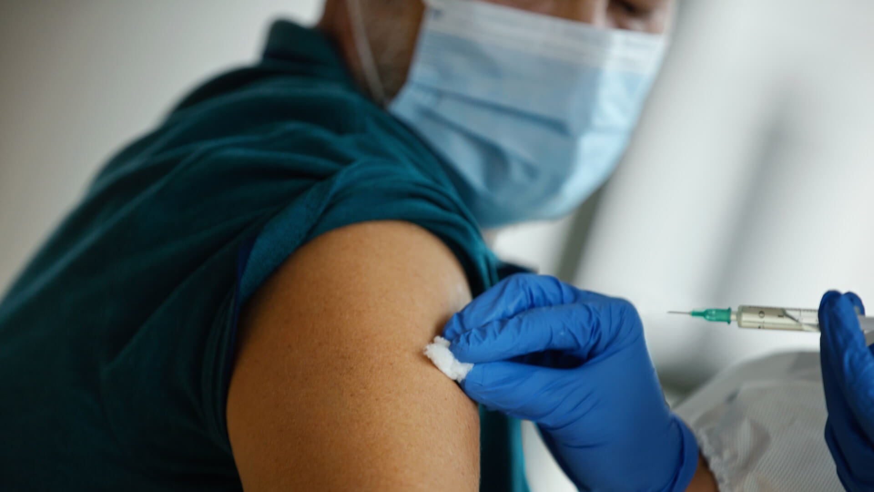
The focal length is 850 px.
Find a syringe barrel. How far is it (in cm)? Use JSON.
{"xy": [777, 319], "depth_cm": 40.9}
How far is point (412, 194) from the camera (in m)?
0.427
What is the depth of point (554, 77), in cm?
51.9
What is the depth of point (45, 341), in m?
0.443
